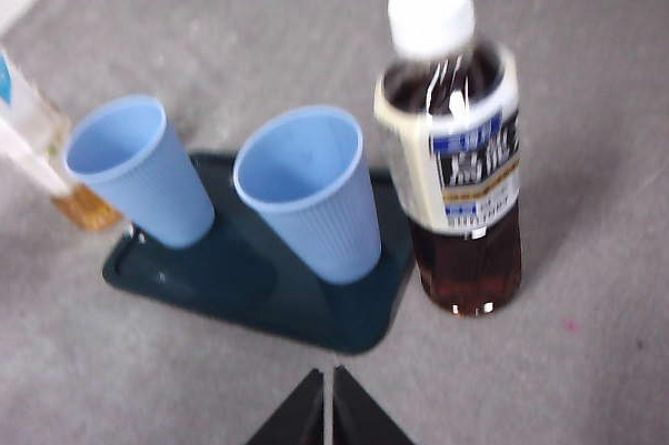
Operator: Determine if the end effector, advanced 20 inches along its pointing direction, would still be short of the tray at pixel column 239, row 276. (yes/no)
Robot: no
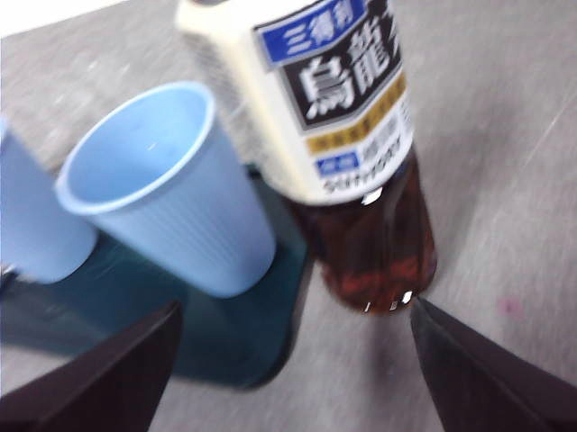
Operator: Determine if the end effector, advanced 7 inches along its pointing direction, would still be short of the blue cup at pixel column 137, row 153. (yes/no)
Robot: no
